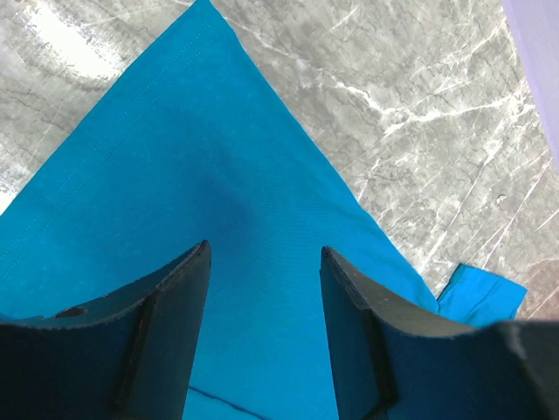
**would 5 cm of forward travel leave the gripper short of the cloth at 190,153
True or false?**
true

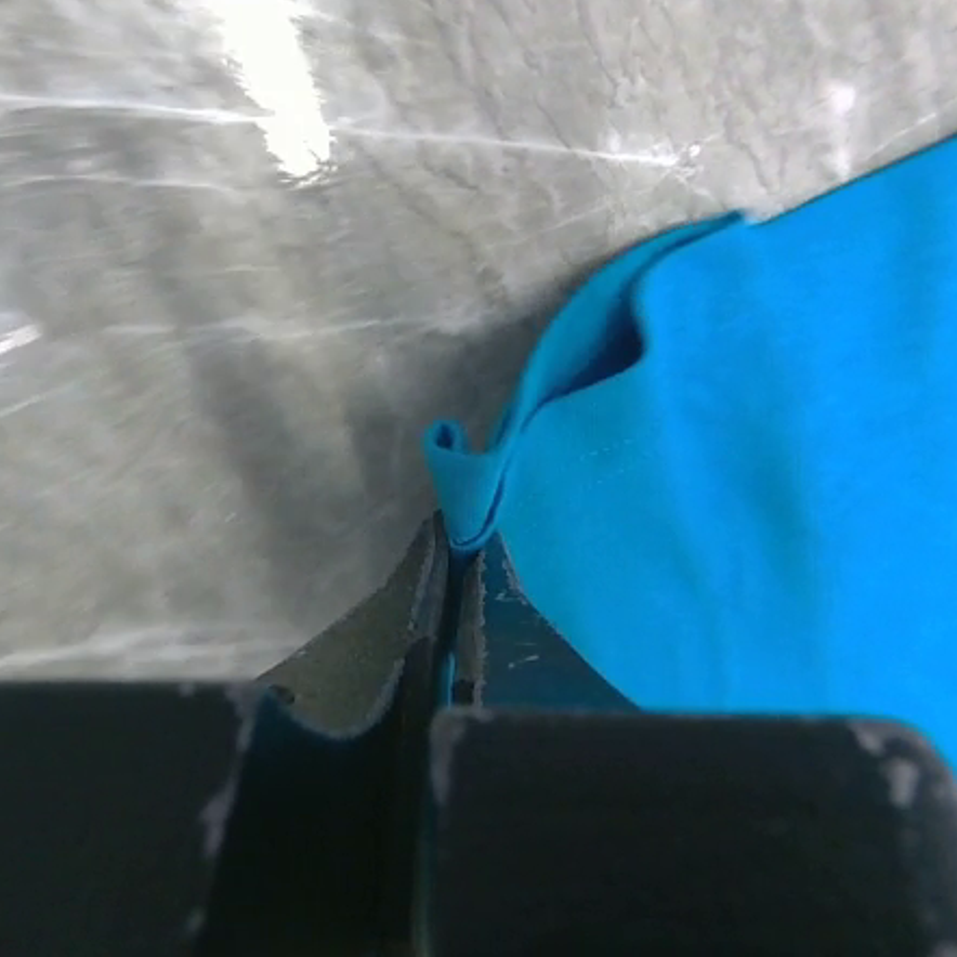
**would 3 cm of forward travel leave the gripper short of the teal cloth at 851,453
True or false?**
true

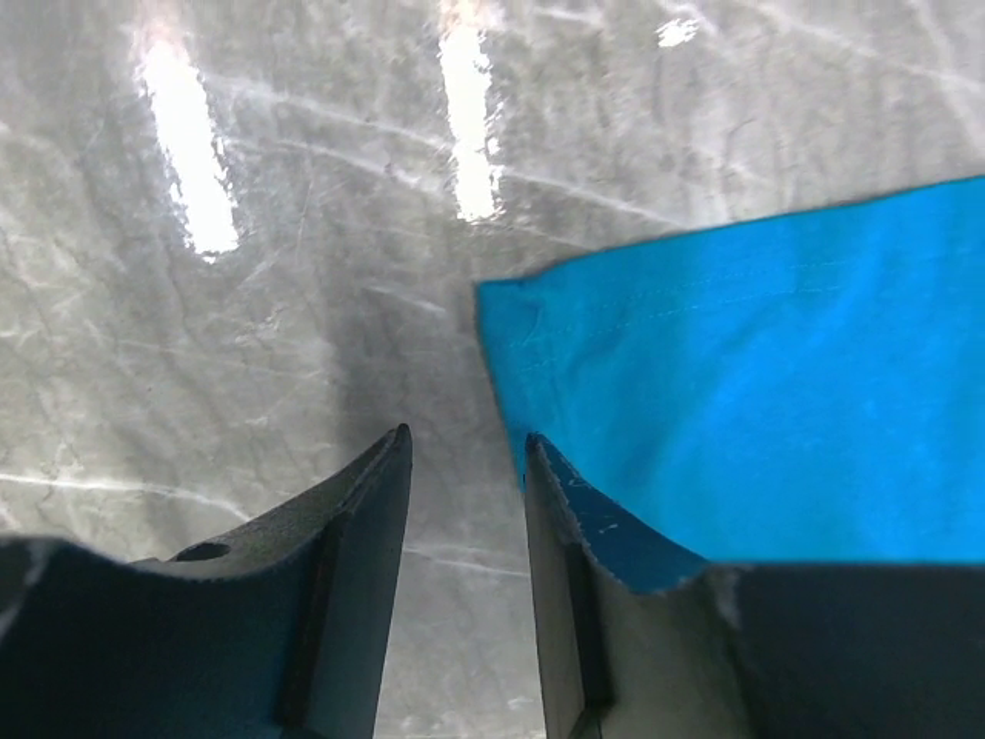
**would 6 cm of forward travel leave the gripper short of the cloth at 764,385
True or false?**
false

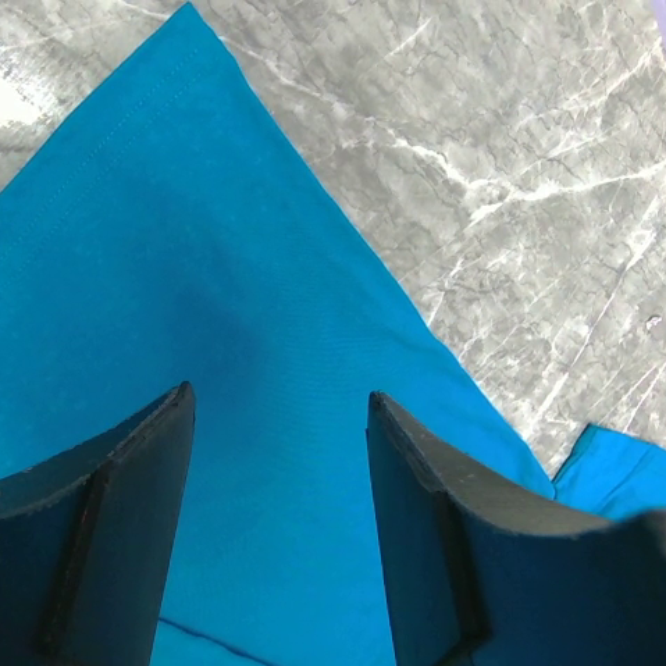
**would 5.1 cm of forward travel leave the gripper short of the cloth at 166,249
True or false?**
true

